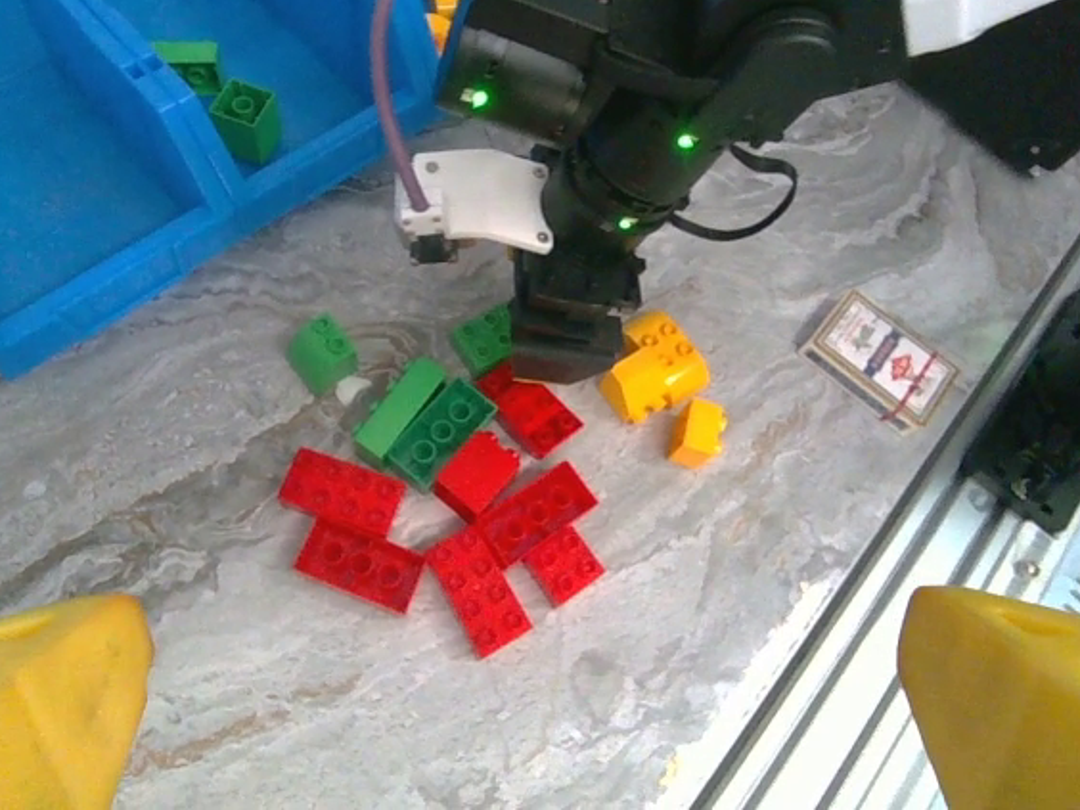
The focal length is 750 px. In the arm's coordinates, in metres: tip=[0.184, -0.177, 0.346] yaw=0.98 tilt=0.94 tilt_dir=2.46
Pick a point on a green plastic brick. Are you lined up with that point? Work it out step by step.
Green plastic brick: pixel (426, 447)
Going straight down, the gripper lands at: (442, 717)
Error right in the picture ≈ -0.016 m
Error up in the picture ≈ 0.139 m
Picture right, in the arm's axes = (cos(yaw), sin(yaw)) = (cos(0.98), sin(0.98)) = (0.557, 0.830)
Picture up, in the arm's axes = (-sin(yaw), cos(yaw)) = (-0.830, 0.557)
Move = error right × picture right + error up × picture up = -0.016 × (0.557, 0.830) + 0.139 × (-0.830, 0.557) = (-0.124, 0.064) m
Target = tip + move = (0.184, -0.177) + (-0.124, 0.064) = (0.060, -0.113) m
Length of the move = √((-0.124)² + 0.064²) = 0.140 m
Lined up (within 0.02 m)? 0.140 ≥ 0.02, so no
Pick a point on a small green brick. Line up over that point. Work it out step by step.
Small green brick: pixel (322, 359)
Going straight down, the gripper lands at: (442, 717)
Error right in the picture ≈ -0.079 m
Error up in the picture ≈ 0.186 m
Picture right, in the arm's axes = (cos(yaw), sin(yaw)) = (cos(0.98), sin(0.98)) = (0.557, 0.830)
Picture up, in the arm's axes = (-sin(yaw), cos(yaw)) = (-0.830, 0.557)
Move = error right × picture right + error up × picture up = -0.079 × (0.557, 0.830) + 0.186 × (-0.830, 0.557) = (-0.198, 0.038) m
Target = tip + move = (0.184, -0.177) + (-0.198, 0.038) = (-0.014, -0.139) m
Length of the move = √((-0.198)² + 0.038²) = 0.202 m
Lined up already (within 0.02 m)? 0.202 ≥ 0.02, so no
